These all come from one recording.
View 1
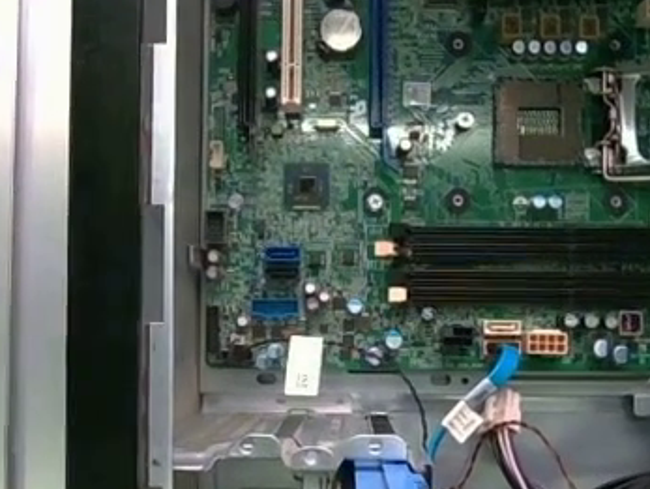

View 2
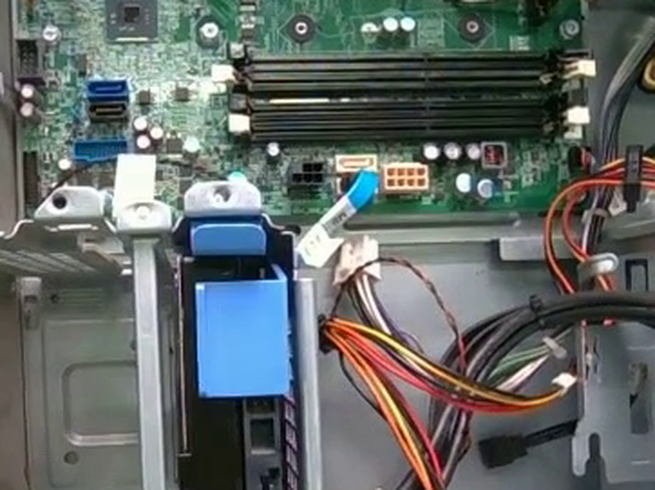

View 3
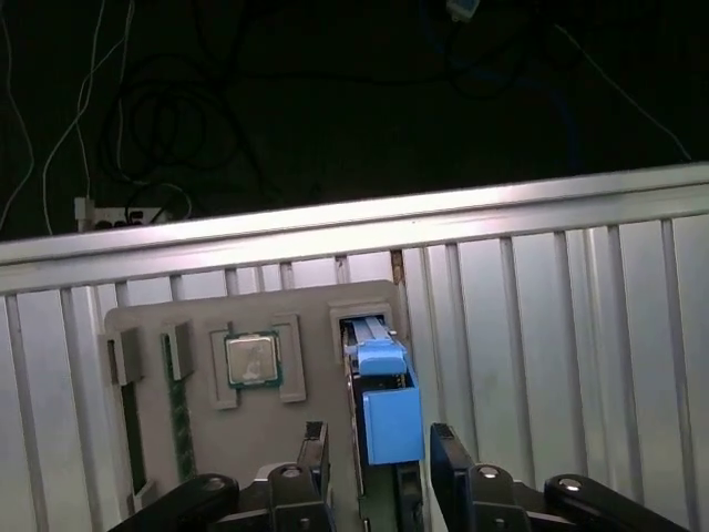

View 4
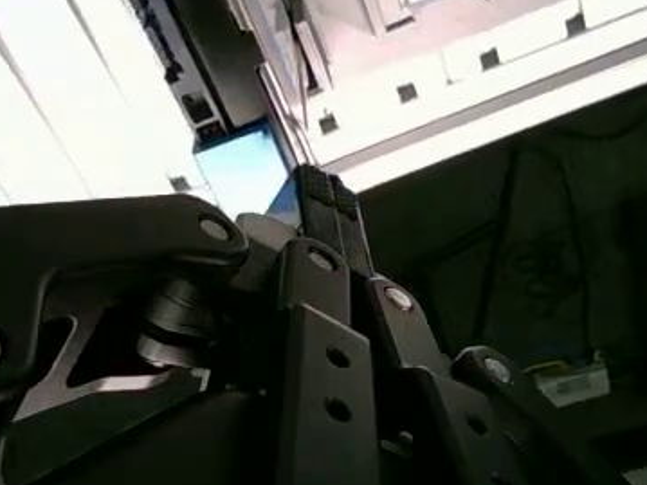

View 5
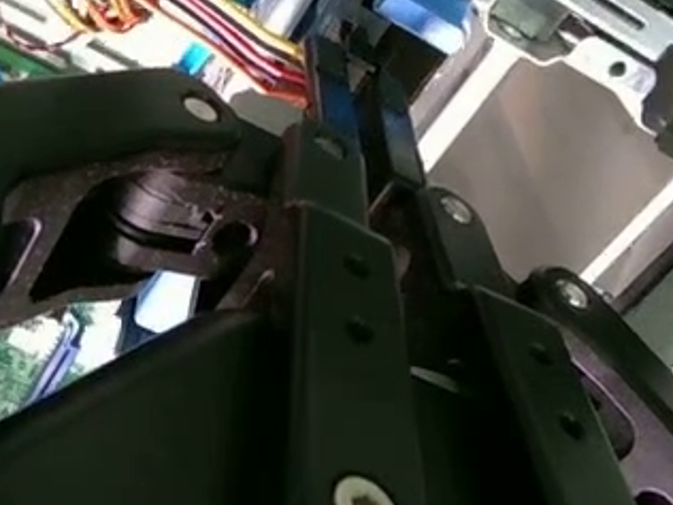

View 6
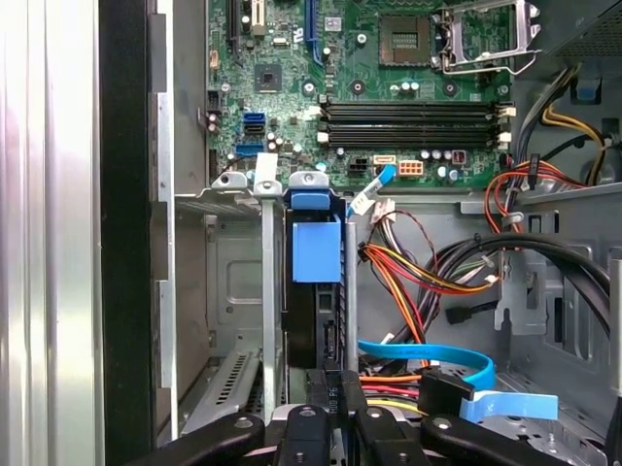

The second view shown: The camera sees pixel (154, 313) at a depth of 15.8 cm.
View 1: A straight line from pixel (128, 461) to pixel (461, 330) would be 18.2 cm long.
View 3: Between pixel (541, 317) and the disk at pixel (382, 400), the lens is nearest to the disk at pixel (382, 400).
